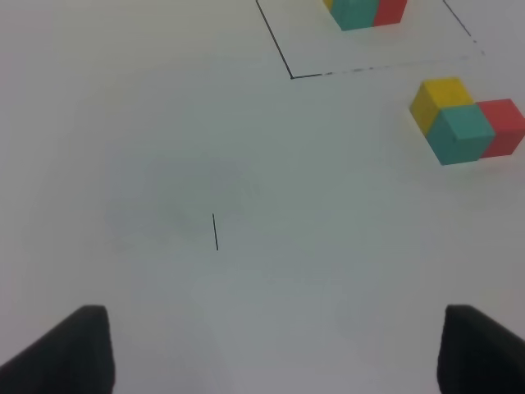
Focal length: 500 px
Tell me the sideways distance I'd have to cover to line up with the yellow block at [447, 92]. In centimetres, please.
right 17.3 centimetres

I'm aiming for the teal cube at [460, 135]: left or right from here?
right

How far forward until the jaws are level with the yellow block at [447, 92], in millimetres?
approx. 384 millimetres

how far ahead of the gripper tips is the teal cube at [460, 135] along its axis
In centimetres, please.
approx. 34.1 centimetres

